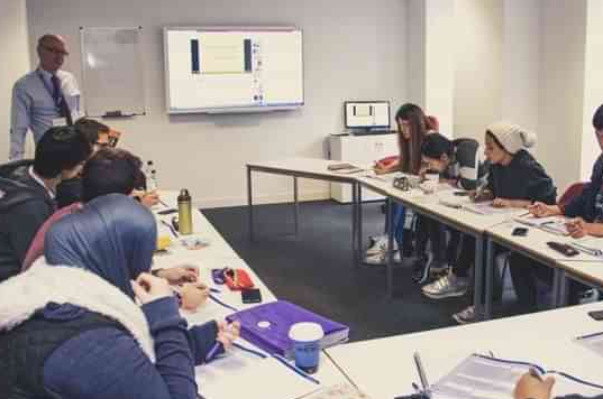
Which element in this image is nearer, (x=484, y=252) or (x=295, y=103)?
(x=484, y=252)

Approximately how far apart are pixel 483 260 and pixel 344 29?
15.5 ft

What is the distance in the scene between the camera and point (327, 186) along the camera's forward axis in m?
8.23

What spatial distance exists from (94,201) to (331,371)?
2.66ft

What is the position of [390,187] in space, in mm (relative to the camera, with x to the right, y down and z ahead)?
(634, -84, 5009)

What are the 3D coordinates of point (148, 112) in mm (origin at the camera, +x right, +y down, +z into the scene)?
(-1560, -892, 7383)

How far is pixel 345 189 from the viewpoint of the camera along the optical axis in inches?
310

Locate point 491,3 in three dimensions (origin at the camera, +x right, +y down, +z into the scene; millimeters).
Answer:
(1660, -1714, 6095)

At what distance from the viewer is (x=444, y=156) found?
5024mm

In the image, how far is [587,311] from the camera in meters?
2.42

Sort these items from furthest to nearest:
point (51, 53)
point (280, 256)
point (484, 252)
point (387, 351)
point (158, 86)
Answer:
point (158, 86)
point (280, 256)
point (51, 53)
point (484, 252)
point (387, 351)

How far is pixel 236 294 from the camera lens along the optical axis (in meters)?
2.70

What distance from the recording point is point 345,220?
23.6 ft

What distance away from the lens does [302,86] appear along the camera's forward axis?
25.7 feet

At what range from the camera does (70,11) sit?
276 inches

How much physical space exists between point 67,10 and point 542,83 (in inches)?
178

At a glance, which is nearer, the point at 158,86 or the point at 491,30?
the point at 491,30

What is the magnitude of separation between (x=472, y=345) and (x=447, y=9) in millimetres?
6357

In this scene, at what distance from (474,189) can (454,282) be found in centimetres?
65

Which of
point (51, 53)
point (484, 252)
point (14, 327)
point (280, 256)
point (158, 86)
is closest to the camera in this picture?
point (14, 327)

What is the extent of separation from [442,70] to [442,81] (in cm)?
13

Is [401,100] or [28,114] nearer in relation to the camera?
[28,114]

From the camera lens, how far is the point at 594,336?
2183 mm
